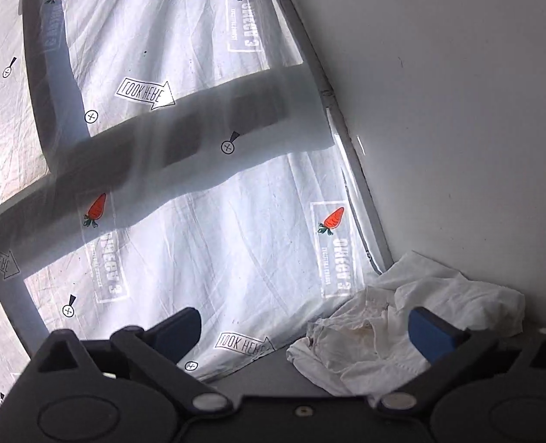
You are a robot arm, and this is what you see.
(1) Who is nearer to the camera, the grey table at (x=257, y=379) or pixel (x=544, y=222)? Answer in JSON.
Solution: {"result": "pixel (x=544, y=222)"}
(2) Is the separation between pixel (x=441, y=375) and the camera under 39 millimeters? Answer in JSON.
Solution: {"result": false}
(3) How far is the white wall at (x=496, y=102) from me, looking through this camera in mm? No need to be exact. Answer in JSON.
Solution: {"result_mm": 294}
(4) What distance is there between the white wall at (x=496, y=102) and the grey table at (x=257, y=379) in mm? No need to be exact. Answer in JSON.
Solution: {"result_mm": 599}
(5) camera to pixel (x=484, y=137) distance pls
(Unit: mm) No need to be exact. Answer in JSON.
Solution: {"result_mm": 337}
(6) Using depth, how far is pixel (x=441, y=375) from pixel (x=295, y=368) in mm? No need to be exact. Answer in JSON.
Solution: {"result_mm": 538}
